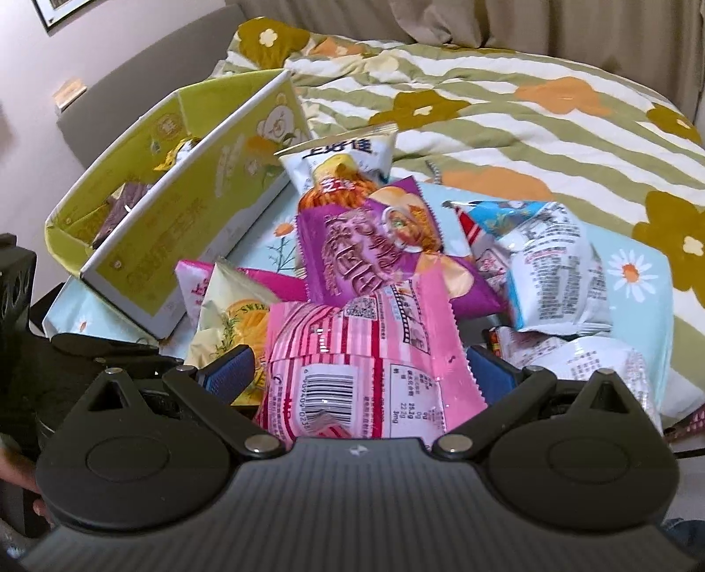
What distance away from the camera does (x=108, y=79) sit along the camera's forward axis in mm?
843

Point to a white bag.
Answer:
[591, 365]

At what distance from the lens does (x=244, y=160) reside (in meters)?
0.30

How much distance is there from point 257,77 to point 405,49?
905 millimetres

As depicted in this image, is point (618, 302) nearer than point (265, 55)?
Yes

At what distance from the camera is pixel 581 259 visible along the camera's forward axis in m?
0.17

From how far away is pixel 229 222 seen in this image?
321 mm

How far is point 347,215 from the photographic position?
0.21m

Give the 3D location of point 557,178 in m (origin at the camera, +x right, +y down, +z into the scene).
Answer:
(0.386, -0.190, 0.526)

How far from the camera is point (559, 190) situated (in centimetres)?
50.9

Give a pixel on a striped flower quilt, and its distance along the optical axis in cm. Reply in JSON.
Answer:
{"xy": [507, 115], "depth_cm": 63.4}

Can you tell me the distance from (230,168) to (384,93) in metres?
0.72

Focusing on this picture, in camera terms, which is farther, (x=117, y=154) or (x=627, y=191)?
(x=627, y=191)

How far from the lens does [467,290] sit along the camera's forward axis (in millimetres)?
188

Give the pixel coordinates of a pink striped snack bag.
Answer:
(366, 352)

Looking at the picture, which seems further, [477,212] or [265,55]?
[265,55]

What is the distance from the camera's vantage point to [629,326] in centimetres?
19.2

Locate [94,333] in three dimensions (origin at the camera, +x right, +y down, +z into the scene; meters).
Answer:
(-0.356, 0.077, 0.338)

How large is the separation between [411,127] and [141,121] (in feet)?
1.87

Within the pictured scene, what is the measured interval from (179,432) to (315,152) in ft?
0.86

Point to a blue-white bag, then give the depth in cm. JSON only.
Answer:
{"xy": [547, 269], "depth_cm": 16.6}
